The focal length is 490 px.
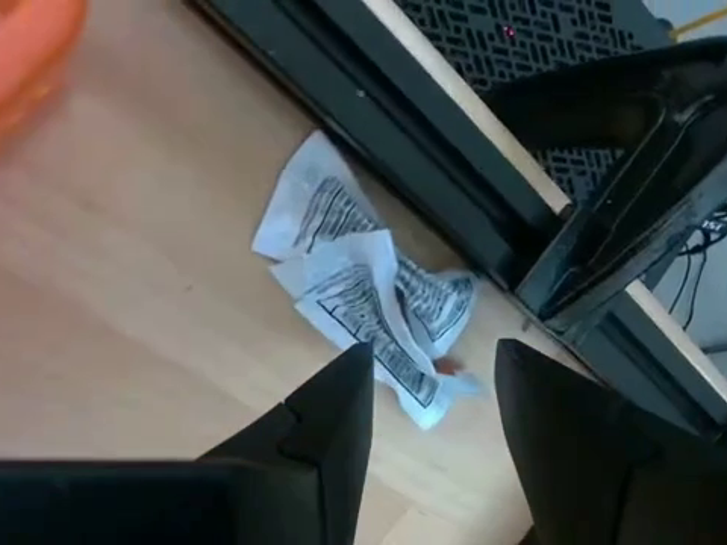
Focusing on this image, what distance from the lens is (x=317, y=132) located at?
0.10 metres

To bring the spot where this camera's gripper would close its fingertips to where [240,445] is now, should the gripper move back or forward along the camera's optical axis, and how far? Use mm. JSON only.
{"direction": "back", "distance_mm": 47}

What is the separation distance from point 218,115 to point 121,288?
0.04 meters

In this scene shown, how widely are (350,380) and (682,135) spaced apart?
8.8 centimetres

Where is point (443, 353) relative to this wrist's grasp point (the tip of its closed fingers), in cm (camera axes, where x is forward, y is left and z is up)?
(1.2, -0.5, -0.1)

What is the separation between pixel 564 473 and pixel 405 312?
51 millimetres

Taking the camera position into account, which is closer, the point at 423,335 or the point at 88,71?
the point at 88,71

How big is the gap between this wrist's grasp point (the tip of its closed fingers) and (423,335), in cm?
0.9

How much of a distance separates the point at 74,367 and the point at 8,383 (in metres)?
0.01

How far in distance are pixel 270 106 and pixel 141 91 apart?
0.03m

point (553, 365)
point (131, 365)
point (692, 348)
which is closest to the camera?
point (553, 365)

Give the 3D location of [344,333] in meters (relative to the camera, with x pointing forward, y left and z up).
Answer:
(0.117, 0.004, -0.015)

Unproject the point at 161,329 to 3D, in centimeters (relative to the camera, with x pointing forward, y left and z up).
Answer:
(10.9, 4.4, -1.2)

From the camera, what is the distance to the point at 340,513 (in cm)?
7.0

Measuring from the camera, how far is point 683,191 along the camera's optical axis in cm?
9.6

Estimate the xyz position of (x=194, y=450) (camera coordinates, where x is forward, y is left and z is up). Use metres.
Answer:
(0.119, 0.040, -0.043)

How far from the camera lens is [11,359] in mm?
103

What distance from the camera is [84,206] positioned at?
0.326ft

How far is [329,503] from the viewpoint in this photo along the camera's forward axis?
0.209 ft

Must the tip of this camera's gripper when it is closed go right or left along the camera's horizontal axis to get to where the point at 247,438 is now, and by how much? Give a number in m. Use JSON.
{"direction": "left", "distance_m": 0.030}

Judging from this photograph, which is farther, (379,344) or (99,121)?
(379,344)

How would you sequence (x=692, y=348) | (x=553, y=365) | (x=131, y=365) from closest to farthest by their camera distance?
1. (x=553, y=365)
2. (x=131, y=365)
3. (x=692, y=348)

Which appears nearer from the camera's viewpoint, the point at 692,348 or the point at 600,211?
the point at 600,211

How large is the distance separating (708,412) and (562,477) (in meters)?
0.10

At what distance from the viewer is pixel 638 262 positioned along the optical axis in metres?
0.10

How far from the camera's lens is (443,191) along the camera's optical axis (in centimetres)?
10.2

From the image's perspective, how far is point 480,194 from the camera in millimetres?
104
